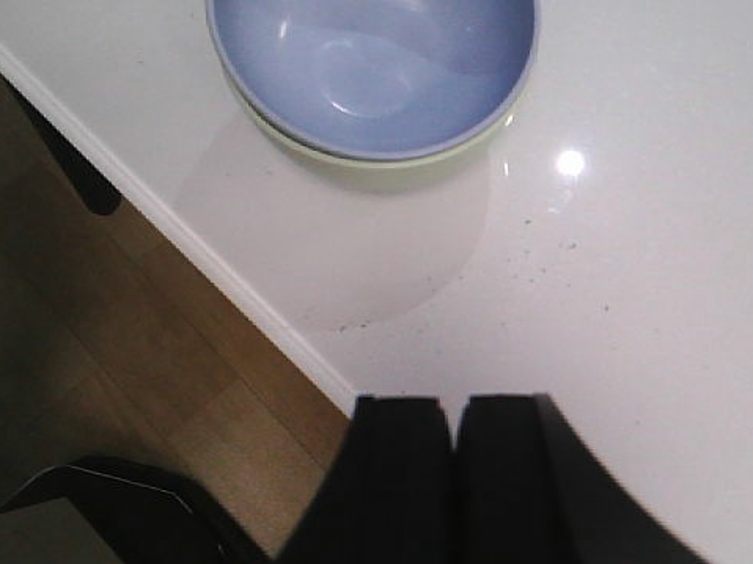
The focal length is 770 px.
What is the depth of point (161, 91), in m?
0.379
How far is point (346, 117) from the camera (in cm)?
35.9
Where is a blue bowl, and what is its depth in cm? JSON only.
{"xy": [373, 19], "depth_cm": 37.2}
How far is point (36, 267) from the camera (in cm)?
119.5
